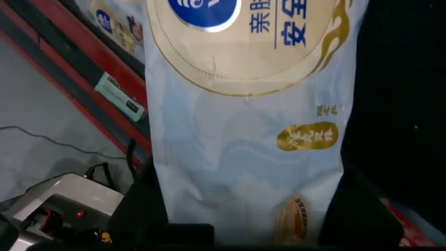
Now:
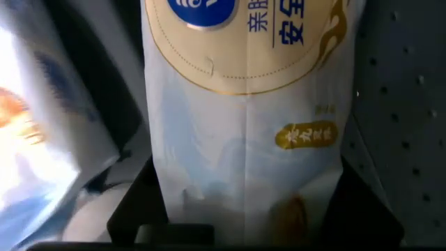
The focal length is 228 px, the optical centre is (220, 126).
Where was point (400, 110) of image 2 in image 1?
out of view
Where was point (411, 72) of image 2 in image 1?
out of view
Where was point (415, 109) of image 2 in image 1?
out of view
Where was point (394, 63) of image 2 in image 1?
out of view
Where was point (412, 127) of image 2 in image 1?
out of view
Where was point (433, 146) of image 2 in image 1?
out of view
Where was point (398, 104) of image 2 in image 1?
out of view
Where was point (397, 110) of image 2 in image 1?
out of view
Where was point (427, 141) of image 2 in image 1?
out of view
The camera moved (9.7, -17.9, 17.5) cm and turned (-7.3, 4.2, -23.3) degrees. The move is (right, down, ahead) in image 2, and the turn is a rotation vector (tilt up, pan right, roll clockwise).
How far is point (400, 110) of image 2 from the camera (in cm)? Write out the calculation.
In image 1: out of view, so can't triangulate
Estimated depth ~ 17.3 cm
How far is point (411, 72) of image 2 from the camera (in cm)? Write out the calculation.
In image 1: out of view, so can't triangulate
Estimated depth ~ 15.8 cm
